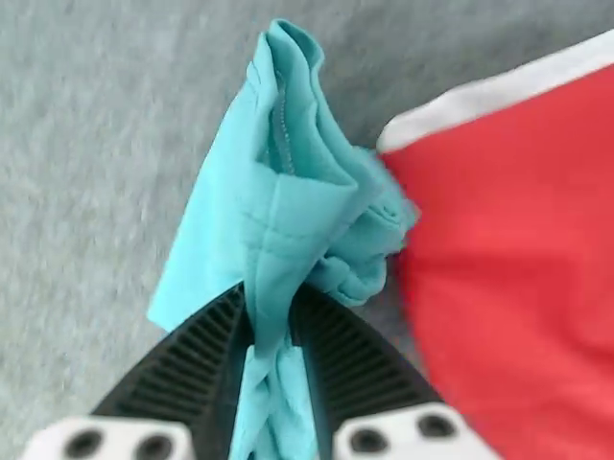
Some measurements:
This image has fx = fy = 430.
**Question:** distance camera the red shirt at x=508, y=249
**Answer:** 6.4 in.

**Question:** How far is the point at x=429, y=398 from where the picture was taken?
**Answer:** 3.4 in.

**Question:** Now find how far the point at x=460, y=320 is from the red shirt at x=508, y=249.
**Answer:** 1.4 in.

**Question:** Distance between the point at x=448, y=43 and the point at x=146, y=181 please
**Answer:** 6.7 in.

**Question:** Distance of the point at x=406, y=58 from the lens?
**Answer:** 8.0 in.

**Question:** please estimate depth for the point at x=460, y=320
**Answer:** 7.0 in.

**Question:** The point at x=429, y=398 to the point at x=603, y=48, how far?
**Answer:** 5.8 in.

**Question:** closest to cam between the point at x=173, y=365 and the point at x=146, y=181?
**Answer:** The point at x=173, y=365.

